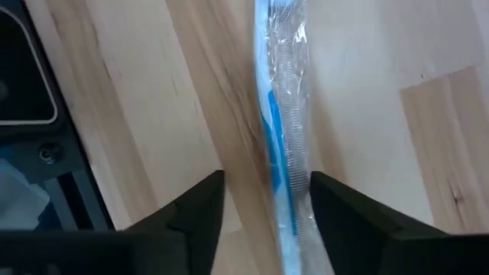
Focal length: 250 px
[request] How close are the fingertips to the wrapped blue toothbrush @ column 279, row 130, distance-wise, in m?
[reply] 0.023 m from the fingertips.
